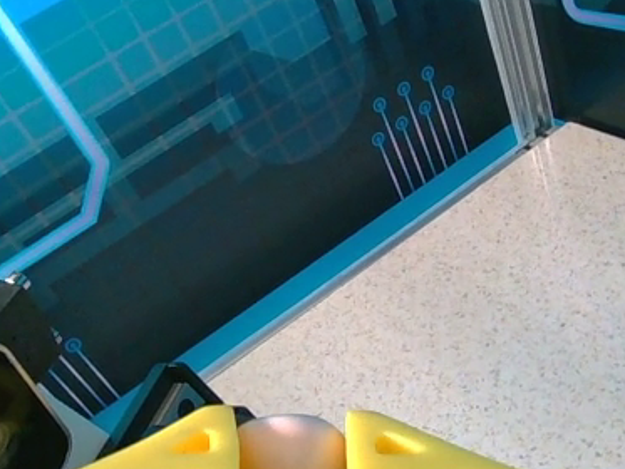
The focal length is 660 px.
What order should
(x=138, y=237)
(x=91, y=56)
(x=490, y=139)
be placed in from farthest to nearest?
(x=490, y=139) > (x=138, y=237) > (x=91, y=56)

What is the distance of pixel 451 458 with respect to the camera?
0.252 feet

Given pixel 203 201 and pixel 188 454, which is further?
pixel 203 201

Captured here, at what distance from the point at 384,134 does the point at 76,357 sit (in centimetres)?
44.5

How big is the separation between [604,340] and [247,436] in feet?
1.872

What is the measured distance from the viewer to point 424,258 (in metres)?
0.748

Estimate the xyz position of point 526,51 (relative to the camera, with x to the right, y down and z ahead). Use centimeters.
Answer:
(26.6, -22.9, 81.5)

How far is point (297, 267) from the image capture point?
32.53 inches

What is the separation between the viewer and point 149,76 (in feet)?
2.109

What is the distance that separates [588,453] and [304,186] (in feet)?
1.348

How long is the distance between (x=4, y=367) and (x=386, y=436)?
0.076 meters

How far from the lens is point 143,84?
0.643 m

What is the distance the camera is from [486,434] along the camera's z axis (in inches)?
22.08

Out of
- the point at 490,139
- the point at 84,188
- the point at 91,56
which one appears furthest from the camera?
the point at 490,139

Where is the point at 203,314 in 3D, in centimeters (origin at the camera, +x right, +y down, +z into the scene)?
(-13.1, 9.5, 78.9)

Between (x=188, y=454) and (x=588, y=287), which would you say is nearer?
(x=188, y=454)

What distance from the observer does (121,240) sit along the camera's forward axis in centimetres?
70.1

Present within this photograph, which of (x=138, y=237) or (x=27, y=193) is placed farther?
(x=138, y=237)

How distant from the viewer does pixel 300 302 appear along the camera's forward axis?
2.572 feet

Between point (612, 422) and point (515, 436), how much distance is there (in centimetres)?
7.5

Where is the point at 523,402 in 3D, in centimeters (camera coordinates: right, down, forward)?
(17.8, 14.2, 56.9)

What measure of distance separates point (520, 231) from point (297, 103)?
0.926ft

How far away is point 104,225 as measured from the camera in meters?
0.685
